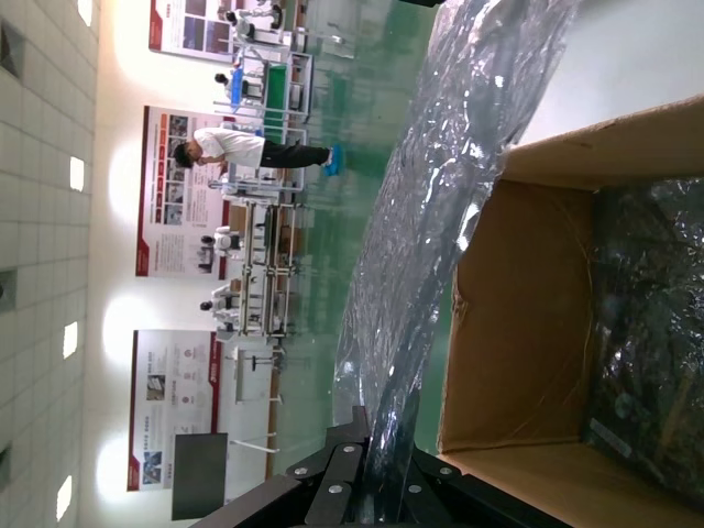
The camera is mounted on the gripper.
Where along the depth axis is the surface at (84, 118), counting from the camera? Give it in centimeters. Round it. Approximately 558cm
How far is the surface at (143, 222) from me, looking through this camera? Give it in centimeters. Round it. Approximately 606cm
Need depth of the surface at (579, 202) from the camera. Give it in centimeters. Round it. Approximately 37cm
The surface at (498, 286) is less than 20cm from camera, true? No
